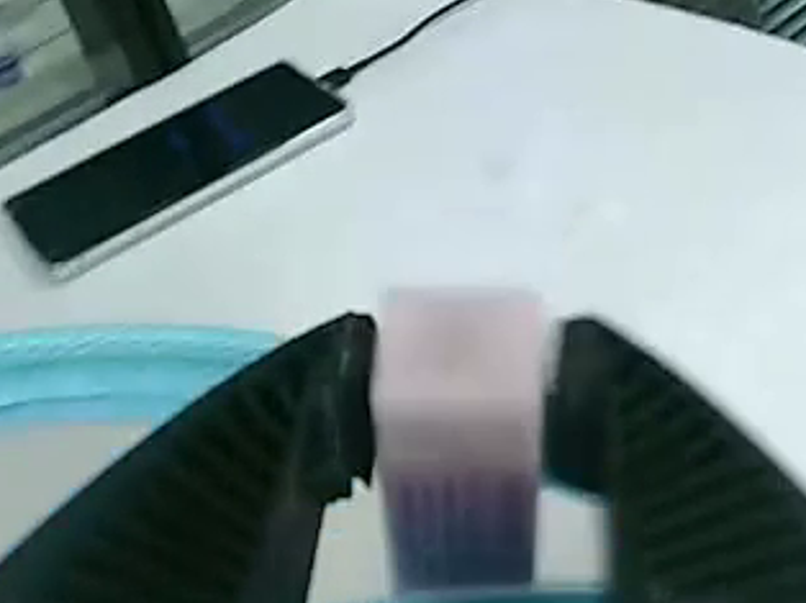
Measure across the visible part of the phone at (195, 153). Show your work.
Actual size ≈ 17.7 cm
Opposite edges: (26, 241), (348, 75)
Apparent size = sqrt((348 - 26)^2 + (241 - 75)^2) = 362 px
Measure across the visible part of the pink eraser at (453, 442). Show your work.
Actual size ≈ 1.8 cm
Opposite edges: (376, 442), (542, 442)
Apparent size = 542 - 376 = 166 px
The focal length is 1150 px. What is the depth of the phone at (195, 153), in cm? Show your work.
Distance from the camera = focal length * actual size / apparent size = 1150 * 17.7 / 362 = 56.2 cm
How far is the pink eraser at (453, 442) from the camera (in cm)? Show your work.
Distance from the camera = focal length * actual size / apparent size = 1150 * 1.8 / 166 = 12.5 cm
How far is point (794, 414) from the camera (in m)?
0.377
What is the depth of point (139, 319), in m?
0.476
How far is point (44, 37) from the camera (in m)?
0.702
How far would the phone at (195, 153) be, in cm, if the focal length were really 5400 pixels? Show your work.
Distance from the camera = focal length * actual size / apparent size = 5400 * 17.7 / 362 = 264.0 cm
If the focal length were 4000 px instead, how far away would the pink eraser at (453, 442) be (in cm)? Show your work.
Distance from the camera = focal length * actual size / apparent size = 4000 * 1.8 / 166 = 43.4 cm
